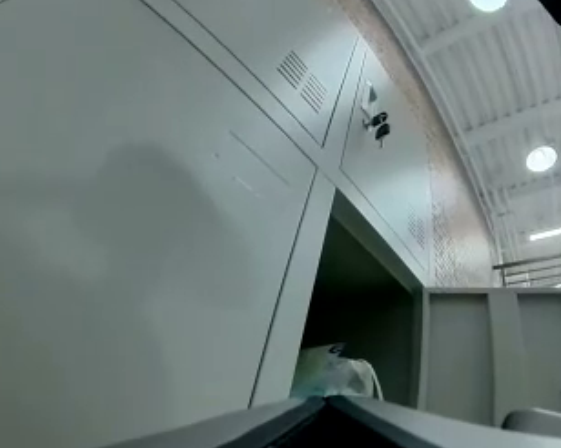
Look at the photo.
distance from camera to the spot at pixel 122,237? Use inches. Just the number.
5
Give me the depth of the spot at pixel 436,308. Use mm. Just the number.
360
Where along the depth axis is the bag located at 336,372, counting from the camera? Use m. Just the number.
0.29
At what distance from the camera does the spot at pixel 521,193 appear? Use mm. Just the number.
3736
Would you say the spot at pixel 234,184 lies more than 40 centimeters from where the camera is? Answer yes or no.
no
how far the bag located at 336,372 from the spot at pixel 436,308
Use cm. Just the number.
19
